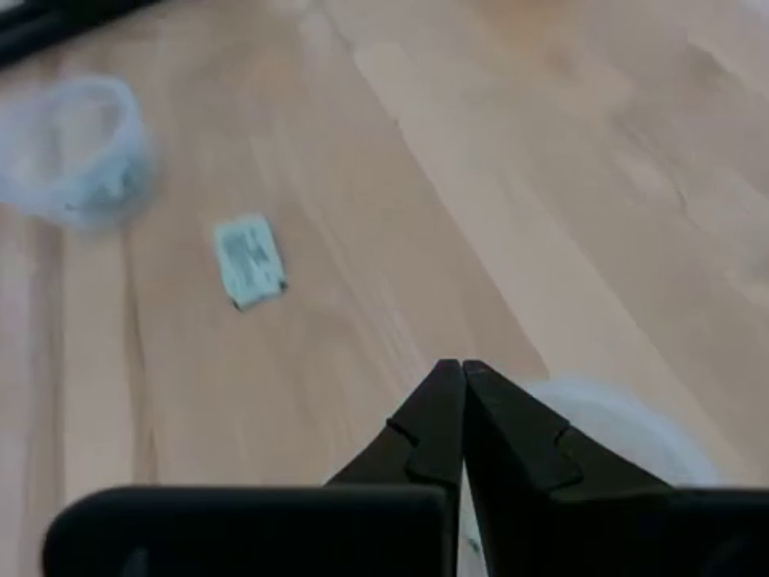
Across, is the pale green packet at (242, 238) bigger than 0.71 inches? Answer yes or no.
yes

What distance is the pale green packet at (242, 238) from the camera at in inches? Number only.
11.9

